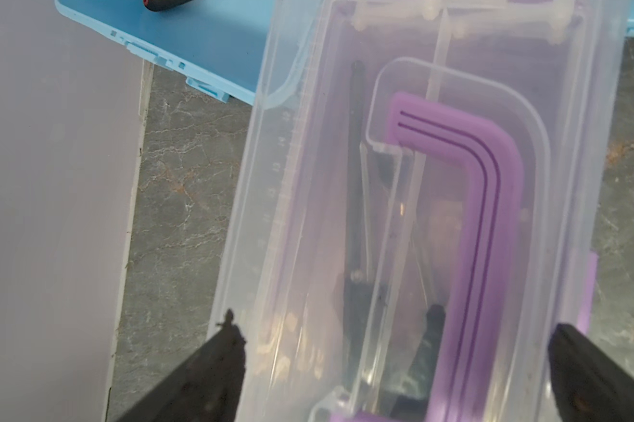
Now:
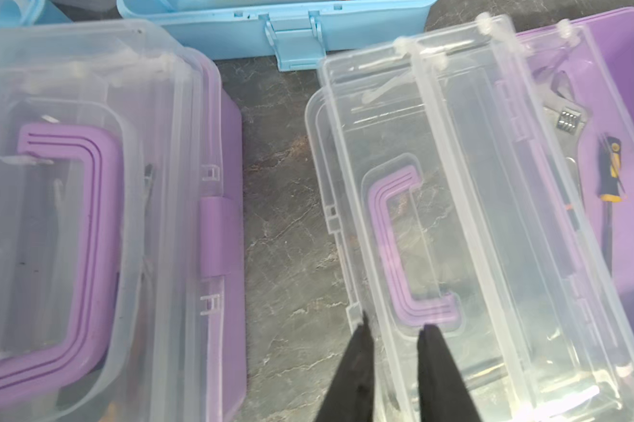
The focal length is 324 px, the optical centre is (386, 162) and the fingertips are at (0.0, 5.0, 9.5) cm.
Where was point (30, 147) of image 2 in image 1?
[402, 133]
